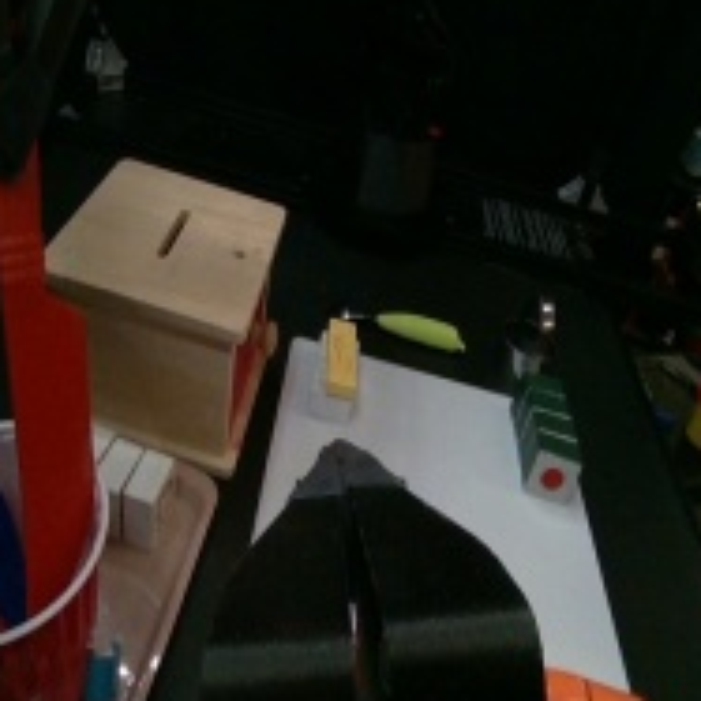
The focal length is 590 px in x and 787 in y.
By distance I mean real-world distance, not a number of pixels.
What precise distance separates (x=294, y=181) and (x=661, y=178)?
0.55 metres

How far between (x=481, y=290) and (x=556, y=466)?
24.7 cm

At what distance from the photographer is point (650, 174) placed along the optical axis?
0.89 m

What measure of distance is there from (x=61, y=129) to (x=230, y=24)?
0.26m

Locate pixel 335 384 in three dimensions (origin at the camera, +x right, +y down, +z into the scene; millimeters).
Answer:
(-13, 21, 480)

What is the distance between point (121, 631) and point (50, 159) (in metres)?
0.50

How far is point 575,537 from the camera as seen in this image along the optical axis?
18.75 inches

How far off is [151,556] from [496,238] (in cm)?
55.2

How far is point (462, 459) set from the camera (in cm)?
50.5

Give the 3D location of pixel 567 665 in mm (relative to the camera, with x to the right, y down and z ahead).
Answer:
(27, 29, 72)

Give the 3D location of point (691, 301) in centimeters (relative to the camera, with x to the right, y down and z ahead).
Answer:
(44.5, -4.7, 78.5)

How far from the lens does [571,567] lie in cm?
45.5

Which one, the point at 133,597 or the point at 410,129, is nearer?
the point at 133,597

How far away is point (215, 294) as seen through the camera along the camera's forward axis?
1.309 feet

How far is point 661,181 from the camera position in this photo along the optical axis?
89.1 cm

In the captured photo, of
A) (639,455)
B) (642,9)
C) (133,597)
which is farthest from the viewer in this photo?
(642,9)

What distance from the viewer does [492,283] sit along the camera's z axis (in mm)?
713

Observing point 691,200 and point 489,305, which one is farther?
point 691,200

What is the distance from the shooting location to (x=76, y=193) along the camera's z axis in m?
0.65

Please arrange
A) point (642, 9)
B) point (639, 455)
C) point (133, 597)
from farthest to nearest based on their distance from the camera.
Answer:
1. point (642, 9)
2. point (639, 455)
3. point (133, 597)

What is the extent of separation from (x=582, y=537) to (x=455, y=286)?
0.910 feet

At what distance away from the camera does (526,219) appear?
853 mm
